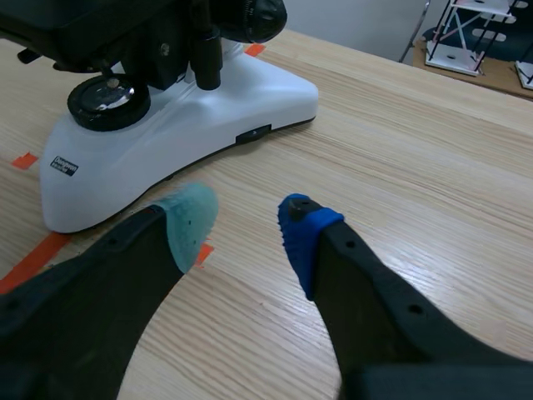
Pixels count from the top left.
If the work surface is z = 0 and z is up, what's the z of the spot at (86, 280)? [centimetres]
19.5 cm

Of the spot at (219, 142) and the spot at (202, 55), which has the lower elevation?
The spot at (219, 142)

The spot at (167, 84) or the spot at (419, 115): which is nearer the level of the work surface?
The spot at (419, 115)

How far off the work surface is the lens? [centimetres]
25.8 cm

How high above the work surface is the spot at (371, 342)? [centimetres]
19.0 cm

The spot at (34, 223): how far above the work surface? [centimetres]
0.0 cm

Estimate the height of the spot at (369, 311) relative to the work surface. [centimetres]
19.4 cm

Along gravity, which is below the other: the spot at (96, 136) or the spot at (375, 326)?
The spot at (96, 136)

